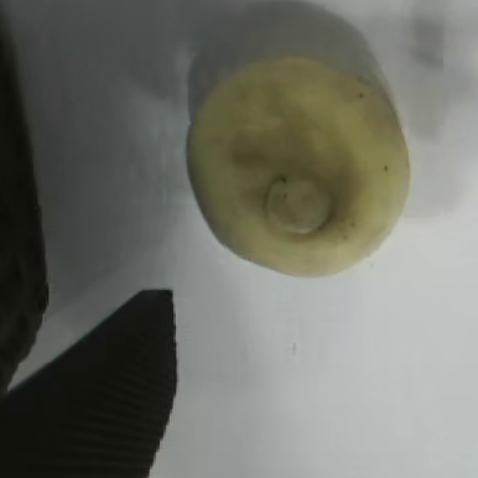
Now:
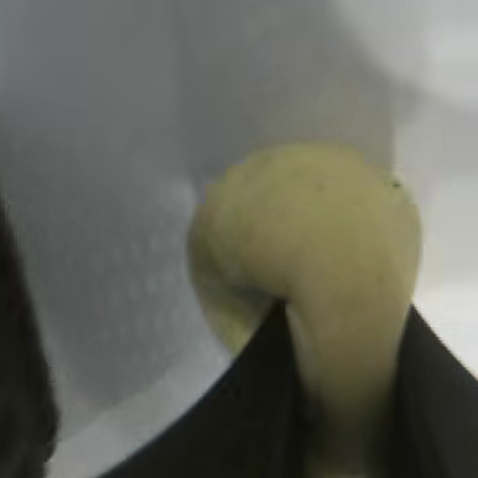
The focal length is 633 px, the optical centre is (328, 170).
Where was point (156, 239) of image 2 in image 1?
[157, 130]
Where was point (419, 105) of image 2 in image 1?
[377, 24]
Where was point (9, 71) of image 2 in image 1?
out of view
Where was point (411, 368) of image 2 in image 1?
on the gripper
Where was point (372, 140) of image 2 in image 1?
[339, 51]
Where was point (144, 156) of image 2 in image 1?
[151, 59]
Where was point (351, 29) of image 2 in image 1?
out of view
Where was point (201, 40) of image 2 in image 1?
out of view
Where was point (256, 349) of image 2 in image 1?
on the gripper
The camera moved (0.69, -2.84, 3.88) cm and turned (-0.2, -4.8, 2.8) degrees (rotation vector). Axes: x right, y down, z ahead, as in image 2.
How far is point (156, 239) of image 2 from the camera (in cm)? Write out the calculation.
Match in image 1: (157, 130)
Lens distortion: small
With the camera's turn undone = (157, 130) rotated by (0.2, 4.8, -2.8) degrees = (211, 136)
Shift in y = 136 - 239 = -103 px
Pixels from centre = 136 - 170 = -34 px
Depth = (focal length * move down - pixels from centre * move ahead) / shift = (633 * (-2.84) - (-34) * 3.88) / (-103) = (-1797.72 - (-131.92)) / (-103) = -1665.8 / (-103) = 16.2 cm
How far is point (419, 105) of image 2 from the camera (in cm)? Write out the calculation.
Match in image 1: (377, 24)
Lens distortion: small
With the camera's turn undone = (377, 24) rotated by (0.2, 4.8, -2.8) degrees = (424, 17)
Shift in y = 17 - 105 = -88 px
Pixels from centre = 17 - 170 = -153 px
Depth = (focal length * move down - pixels from centre * move ahead) / shift = (633 * (-2.84) - (-153) * 3.88) / (-88) = (-1797.72 - (-593.64)) / (-88) = -1204.08 / (-88) = 13.7 cm
